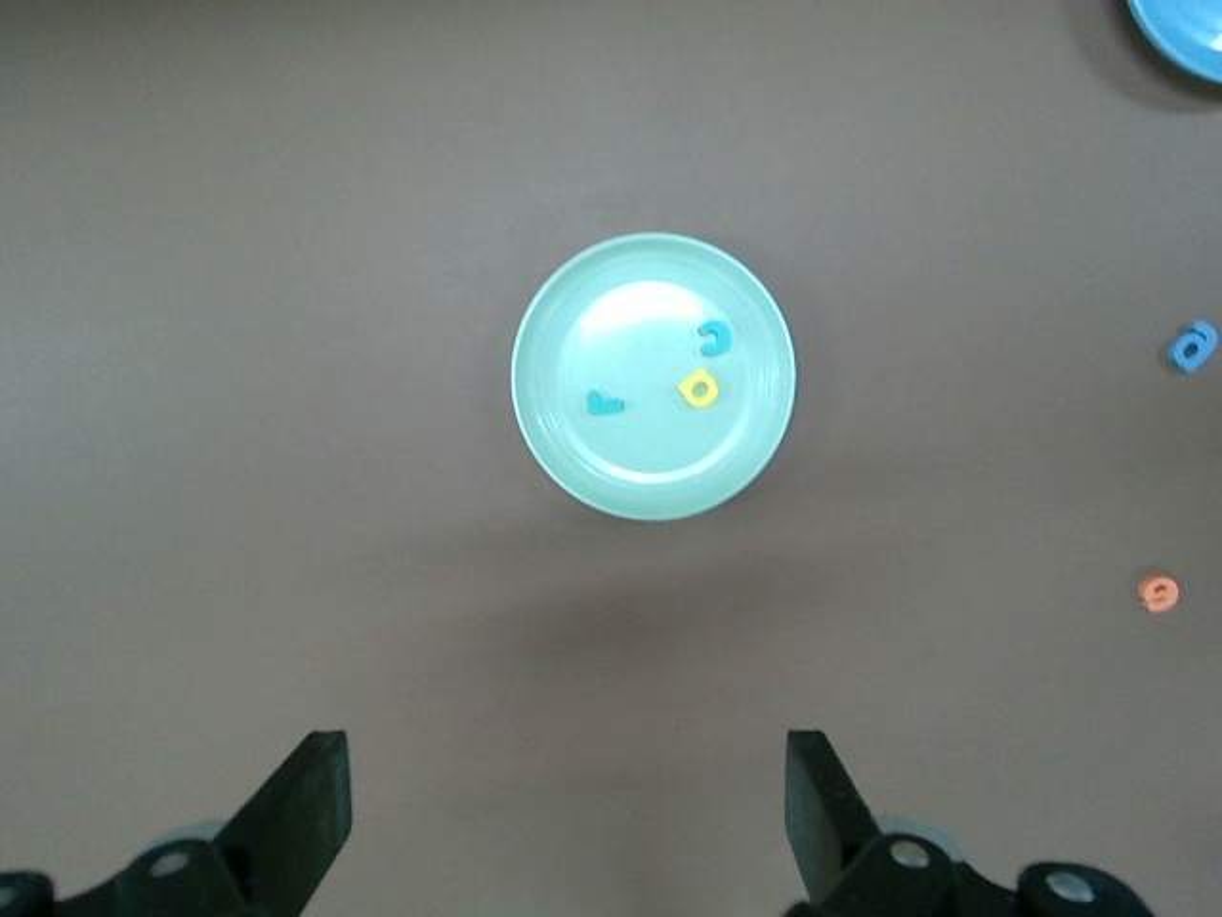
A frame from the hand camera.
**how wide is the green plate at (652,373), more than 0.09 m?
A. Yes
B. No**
A.

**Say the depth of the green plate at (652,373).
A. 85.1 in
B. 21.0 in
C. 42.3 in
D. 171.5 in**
B.

